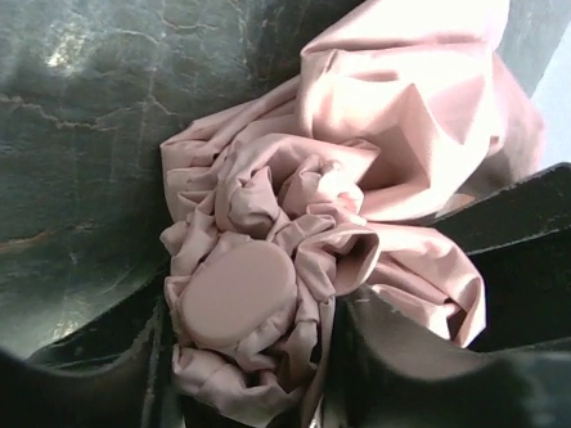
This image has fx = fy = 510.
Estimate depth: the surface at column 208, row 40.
11.7 cm
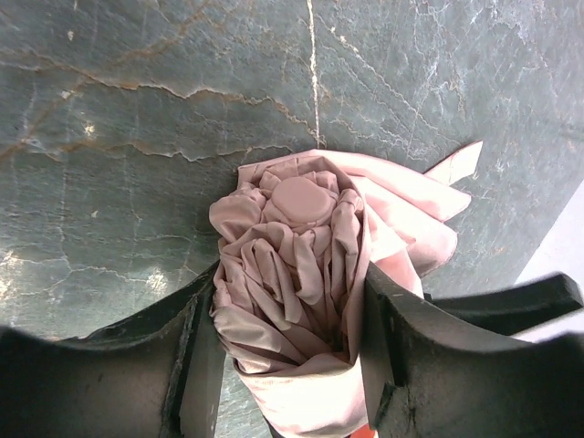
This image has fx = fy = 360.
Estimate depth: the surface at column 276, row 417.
14.5 cm
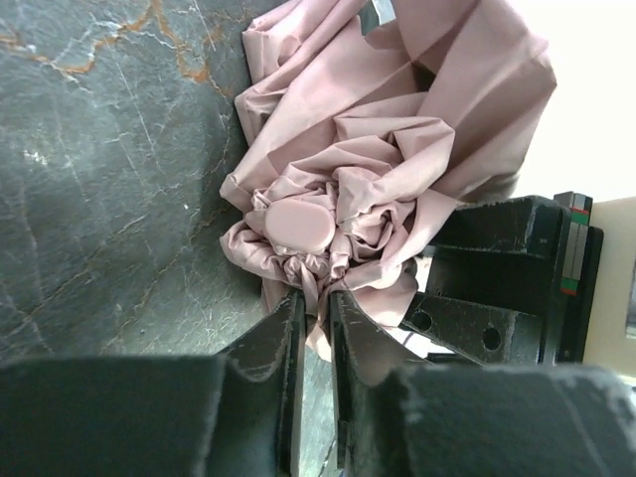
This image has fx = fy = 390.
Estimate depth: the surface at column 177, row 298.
13.0 cm
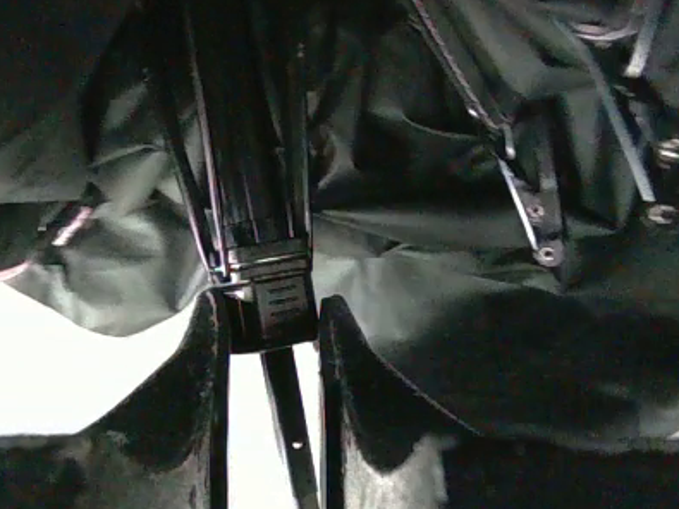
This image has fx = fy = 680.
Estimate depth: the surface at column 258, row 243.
12.5 cm
